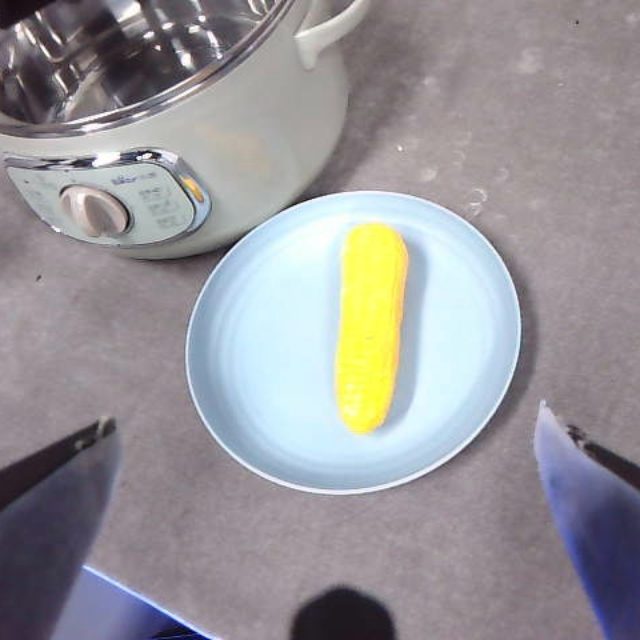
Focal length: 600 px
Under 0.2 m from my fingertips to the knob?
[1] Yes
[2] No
2

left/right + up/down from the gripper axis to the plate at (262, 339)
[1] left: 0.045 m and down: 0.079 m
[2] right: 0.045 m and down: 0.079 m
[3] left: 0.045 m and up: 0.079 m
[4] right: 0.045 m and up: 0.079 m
1

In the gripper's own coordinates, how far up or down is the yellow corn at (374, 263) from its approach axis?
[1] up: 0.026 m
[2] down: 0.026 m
2

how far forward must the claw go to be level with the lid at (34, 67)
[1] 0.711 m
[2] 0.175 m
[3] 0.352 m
3

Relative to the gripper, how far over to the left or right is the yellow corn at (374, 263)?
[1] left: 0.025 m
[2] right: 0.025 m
2

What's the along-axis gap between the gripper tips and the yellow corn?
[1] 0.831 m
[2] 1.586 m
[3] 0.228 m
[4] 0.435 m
3

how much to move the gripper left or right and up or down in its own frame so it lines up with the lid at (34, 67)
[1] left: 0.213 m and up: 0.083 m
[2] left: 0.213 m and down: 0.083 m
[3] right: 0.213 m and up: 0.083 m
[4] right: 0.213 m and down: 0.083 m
1

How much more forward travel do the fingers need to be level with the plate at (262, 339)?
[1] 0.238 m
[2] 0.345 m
1

